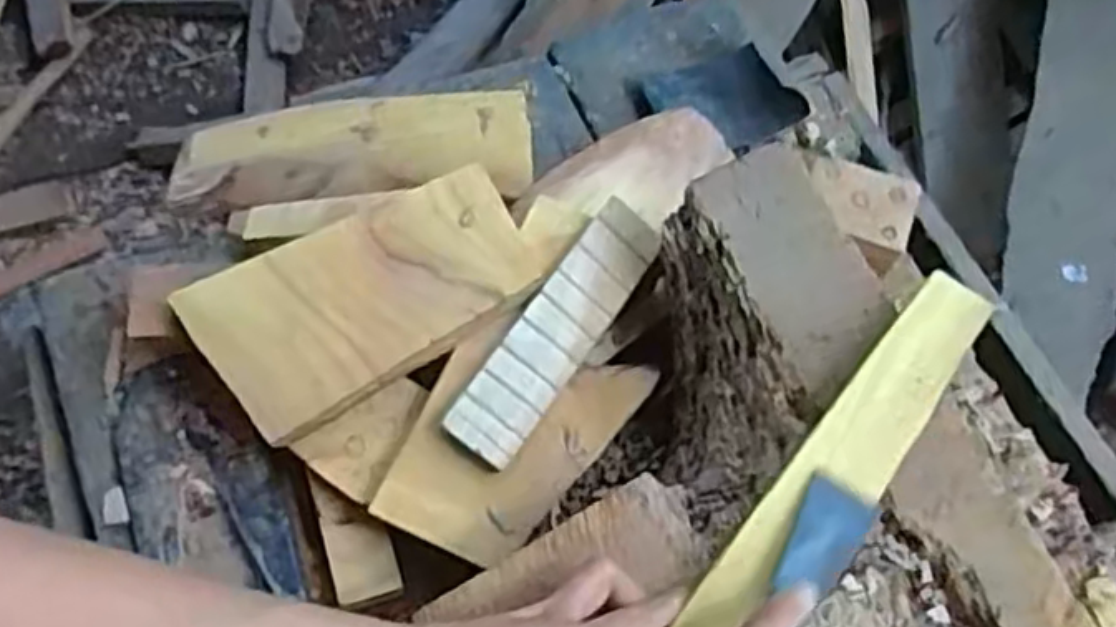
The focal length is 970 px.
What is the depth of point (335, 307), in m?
0.623
